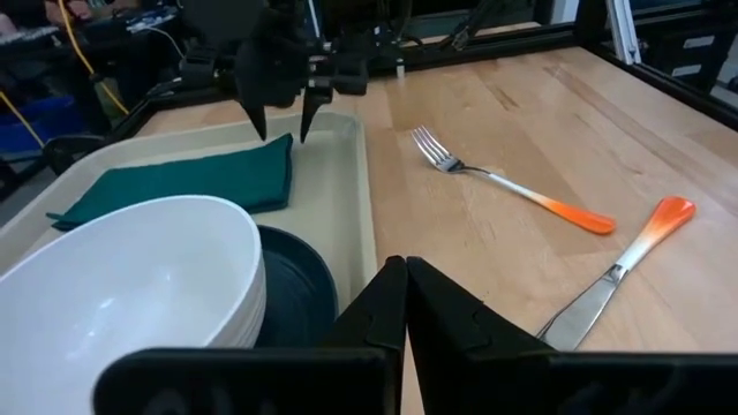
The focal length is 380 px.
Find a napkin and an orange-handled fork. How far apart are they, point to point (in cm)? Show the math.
Napkin: pixel (245, 176), depth ≈ 39.2 cm
Orange-handled fork: pixel (597, 224), depth ≈ 29.3 cm
Difference in the image plane ≈ 31.6 cm
Depth difference = 39.2 − 29.3 = 9.9 cm
Straight-line distance = √(difference in the image plane² + depth difference²) = √(31.6² + 9.9²) = 33.1 cm
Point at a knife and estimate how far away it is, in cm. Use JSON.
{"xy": [565, 330], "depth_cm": 23.0}
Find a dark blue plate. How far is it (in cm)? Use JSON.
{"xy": [301, 311], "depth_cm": 24.3}
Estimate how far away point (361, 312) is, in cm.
7.1
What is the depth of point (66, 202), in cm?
39.6
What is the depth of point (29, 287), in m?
0.204
